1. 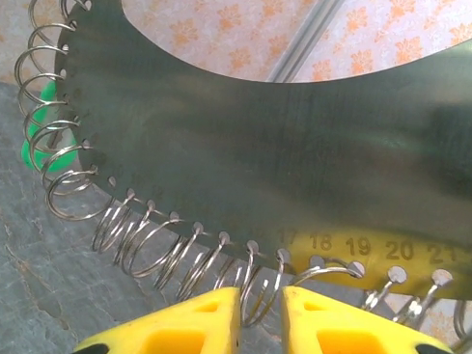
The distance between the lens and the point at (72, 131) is 5.6 in.
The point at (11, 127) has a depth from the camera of 18.8 in.
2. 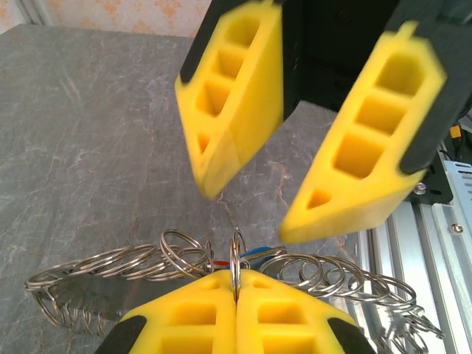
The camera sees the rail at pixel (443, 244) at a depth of 10.9 in.
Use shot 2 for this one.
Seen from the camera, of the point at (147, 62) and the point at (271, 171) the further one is the point at (147, 62).
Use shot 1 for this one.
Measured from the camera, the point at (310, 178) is 3.8 in away.
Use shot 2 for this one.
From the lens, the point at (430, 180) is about 12.6 in away.
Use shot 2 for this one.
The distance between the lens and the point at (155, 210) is 12.1 in.
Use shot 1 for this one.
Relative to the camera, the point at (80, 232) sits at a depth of 15.8 in.
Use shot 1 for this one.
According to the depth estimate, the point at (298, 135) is 3.8 in from the camera.
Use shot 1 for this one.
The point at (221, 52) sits 29.9 in from the camera.
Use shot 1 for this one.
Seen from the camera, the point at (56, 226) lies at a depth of 15.4 in.
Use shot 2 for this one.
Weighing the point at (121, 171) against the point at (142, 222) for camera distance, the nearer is the point at (142, 222).
